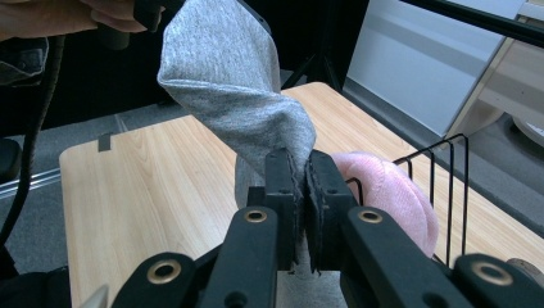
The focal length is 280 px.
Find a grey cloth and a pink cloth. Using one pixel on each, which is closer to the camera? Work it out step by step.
Grey cloth: at (220, 67), depth ≈ 11.0 cm
Pink cloth: at (391, 194), depth ≈ 22.2 cm
Comparison: 11.0 < 22.2
Answer: grey cloth
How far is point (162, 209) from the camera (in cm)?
41.4
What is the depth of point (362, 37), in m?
1.68
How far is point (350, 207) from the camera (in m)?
0.08
